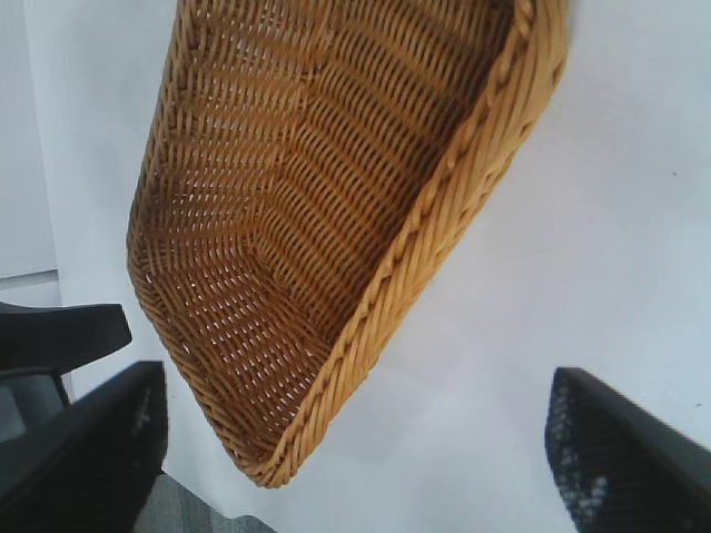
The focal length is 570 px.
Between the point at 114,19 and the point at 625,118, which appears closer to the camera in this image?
the point at 625,118

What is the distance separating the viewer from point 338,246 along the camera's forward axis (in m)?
0.35

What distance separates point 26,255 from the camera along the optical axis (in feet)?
2.07

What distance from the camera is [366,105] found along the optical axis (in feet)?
1.05

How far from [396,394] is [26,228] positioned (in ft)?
1.62

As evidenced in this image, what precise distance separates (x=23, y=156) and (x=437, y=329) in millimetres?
526

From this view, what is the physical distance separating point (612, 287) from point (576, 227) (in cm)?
3.0

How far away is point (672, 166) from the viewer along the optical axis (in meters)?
0.23

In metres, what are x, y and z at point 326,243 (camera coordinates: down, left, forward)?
(-0.015, 0.018, 0.355)

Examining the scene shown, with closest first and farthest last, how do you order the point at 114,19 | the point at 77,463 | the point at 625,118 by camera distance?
1. the point at 77,463
2. the point at 625,118
3. the point at 114,19

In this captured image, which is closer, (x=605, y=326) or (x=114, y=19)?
(x=605, y=326)

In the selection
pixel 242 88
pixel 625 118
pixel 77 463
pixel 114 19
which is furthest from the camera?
pixel 114 19

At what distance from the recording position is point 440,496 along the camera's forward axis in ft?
1.07

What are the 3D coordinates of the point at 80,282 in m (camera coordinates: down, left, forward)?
(0.016, 0.284, 0.597)

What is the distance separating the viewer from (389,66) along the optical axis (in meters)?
0.30

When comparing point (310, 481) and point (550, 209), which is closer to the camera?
point (550, 209)

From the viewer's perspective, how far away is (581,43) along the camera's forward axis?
0.804ft

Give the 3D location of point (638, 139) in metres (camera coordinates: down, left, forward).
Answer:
(-0.052, -0.117, 0.236)

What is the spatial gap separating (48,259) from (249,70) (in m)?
0.44

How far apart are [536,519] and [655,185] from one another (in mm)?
172

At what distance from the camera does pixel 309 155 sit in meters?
0.35

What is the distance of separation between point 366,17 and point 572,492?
0.890ft

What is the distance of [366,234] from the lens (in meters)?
0.33
